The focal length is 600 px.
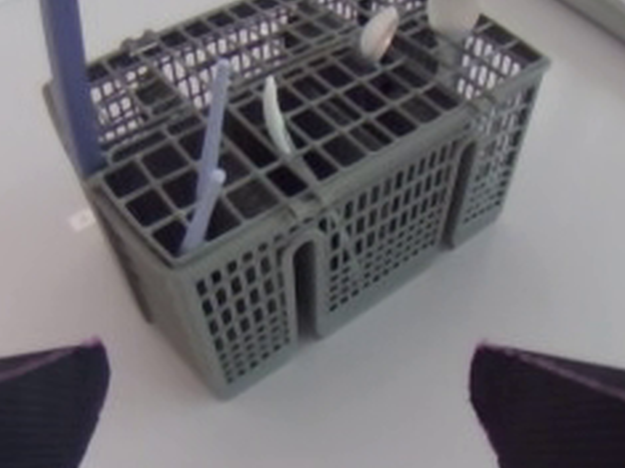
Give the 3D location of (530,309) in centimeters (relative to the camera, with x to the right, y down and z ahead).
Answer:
(12.5, 4.4, 32.8)

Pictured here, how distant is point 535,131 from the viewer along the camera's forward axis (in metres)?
0.422

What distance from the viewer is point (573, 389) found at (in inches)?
2.96

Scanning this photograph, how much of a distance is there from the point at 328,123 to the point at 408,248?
9.6cm

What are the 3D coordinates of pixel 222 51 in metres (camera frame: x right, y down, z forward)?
(-0.046, -0.094, 0.298)

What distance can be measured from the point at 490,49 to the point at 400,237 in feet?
0.355

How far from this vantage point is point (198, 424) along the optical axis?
0.954ft

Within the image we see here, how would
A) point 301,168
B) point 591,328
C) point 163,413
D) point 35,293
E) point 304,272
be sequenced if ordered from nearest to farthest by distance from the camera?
point 301,168
point 304,272
point 163,413
point 591,328
point 35,293

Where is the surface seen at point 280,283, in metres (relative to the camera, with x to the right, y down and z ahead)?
(-0.013, 0.021, 0.253)

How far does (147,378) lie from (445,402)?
0.156 metres

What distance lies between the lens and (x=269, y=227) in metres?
0.217

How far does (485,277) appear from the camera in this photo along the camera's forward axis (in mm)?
343

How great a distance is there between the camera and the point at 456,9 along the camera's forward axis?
28.6 cm

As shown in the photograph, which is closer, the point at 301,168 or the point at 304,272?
the point at 301,168

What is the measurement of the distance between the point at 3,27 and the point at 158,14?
0.176 m

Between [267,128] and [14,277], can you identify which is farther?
[14,277]

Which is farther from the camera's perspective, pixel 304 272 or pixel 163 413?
pixel 163 413

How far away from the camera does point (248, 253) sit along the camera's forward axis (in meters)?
0.227

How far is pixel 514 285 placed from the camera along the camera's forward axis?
0.340 meters

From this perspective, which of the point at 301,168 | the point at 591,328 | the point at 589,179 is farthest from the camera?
the point at 589,179

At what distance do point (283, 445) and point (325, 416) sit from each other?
0.026m

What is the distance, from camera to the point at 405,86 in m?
0.267

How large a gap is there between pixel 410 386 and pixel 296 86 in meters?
0.161
